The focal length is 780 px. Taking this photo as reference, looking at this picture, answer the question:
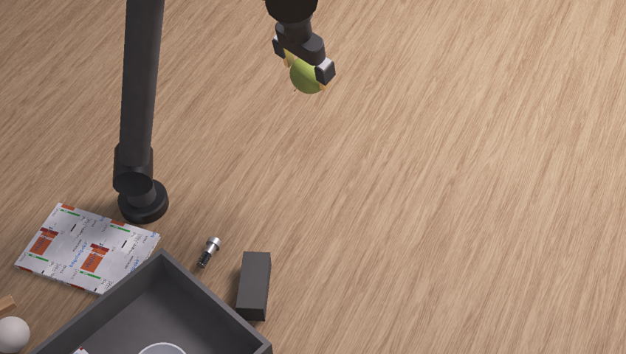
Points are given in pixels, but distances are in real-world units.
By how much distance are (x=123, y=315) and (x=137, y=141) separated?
333 millimetres

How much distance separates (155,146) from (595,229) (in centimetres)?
96.7

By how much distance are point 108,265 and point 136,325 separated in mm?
150

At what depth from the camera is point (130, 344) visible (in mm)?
1452

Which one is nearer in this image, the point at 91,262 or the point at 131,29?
the point at 131,29

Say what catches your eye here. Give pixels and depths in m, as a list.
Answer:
- ball (13, 334): 1.406 m
- box (254, 285): 1.475 m

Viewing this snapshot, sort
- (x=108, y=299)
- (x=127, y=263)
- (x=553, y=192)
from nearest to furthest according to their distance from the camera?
(x=108, y=299), (x=127, y=263), (x=553, y=192)

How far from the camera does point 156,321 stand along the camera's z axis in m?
1.48

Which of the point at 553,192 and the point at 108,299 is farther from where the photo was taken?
the point at 553,192

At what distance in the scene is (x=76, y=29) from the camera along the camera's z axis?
6.646ft

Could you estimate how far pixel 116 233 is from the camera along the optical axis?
1.60 m

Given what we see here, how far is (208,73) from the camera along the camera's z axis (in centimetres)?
191.2

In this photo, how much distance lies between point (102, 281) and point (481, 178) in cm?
81.9

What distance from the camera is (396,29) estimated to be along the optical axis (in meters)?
2.00

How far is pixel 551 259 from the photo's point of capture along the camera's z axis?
5.109ft

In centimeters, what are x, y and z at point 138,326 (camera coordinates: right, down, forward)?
(-33.0, 28.3, 147.5)

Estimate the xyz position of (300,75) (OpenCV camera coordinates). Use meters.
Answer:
(-0.023, -0.181, 1.394)

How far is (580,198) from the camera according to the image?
1651mm
